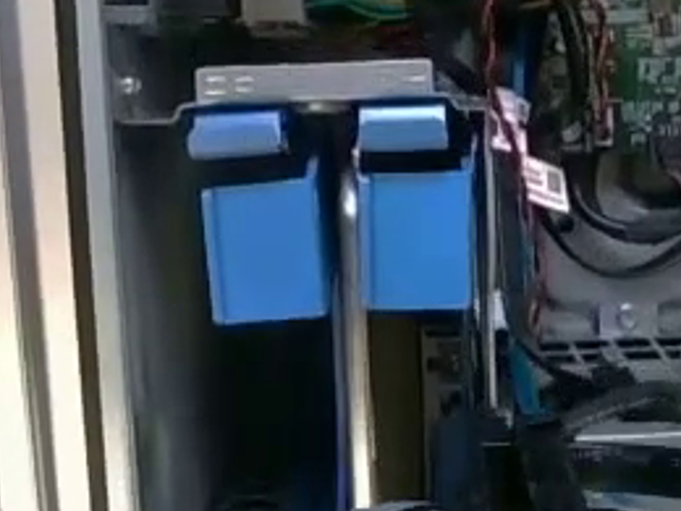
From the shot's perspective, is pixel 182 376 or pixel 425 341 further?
pixel 182 376

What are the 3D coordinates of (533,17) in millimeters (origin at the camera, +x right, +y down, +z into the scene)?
(54, -67, 283)

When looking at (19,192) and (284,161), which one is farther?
(19,192)

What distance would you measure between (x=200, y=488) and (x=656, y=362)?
14.4cm

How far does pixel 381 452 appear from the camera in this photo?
0.695 ft

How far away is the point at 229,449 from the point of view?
0.280 meters

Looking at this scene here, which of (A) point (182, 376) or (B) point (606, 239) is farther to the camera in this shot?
(B) point (606, 239)

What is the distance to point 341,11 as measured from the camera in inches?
10.07

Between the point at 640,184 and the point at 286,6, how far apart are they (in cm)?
14.9

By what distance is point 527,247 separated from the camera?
0.279 meters

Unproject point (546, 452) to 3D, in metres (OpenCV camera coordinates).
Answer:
(0.027, 0.025, 0.136)

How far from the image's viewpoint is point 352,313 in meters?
0.206

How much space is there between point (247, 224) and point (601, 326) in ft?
0.598

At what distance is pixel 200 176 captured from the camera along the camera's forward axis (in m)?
0.196

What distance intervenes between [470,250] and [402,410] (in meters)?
0.035

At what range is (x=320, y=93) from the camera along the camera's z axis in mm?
191

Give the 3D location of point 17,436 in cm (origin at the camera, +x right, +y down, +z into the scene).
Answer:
(-11.1, 6.2, 37.5)

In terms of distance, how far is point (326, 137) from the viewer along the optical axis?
204 millimetres

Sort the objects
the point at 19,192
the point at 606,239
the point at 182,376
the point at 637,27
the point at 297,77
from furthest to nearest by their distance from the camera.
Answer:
the point at 19,192 → the point at 606,239 → the point at 637,27 → the point at 182,376 → the point at 297,77

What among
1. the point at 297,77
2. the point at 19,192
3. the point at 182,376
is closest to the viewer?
the point at 297,77

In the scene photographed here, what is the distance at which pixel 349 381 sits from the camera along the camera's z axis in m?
0.211

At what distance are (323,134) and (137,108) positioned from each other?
0.036 m

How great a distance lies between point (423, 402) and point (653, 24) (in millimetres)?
170
